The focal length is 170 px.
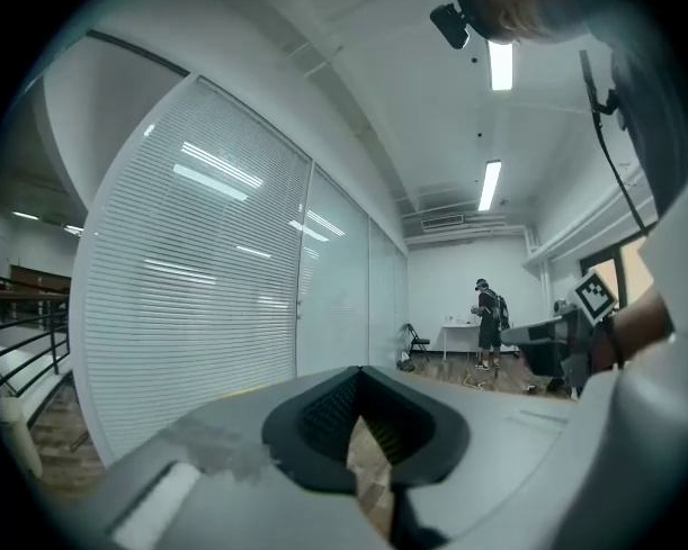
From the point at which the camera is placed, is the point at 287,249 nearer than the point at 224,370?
No

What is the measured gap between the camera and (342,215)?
5.496ft

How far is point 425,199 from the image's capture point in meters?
2.982

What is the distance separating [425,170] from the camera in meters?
2.307

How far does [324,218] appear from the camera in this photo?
1.439m

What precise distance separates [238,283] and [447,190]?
11.358 ft

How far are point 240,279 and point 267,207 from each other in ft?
1.540

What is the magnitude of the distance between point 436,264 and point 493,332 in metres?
1.843

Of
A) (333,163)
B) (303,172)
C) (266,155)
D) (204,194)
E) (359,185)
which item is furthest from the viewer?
(359,185)

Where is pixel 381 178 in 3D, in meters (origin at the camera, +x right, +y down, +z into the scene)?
(0.621, -1.664, 2.639)

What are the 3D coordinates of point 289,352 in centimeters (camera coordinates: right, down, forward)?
(-36.1, 51.3, 104.5)

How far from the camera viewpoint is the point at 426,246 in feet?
11.837

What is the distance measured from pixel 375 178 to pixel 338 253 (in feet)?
5.445

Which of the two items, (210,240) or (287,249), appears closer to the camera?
(210,240)

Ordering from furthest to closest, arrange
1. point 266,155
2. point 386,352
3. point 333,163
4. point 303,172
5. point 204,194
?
point 386,352
point 333,163
point 303,172
point 266,155
point 204,194

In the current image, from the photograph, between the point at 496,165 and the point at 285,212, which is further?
the point at 496,165

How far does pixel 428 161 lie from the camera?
2.127 metres

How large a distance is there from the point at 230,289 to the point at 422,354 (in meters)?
3.862

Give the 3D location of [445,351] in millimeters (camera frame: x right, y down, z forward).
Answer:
(2230, 1708, 3215)

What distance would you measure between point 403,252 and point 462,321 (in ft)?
6.609

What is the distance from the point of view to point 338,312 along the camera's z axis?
1.538m

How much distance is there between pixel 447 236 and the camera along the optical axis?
10.504ft

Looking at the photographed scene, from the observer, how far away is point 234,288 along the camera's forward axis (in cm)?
80.2
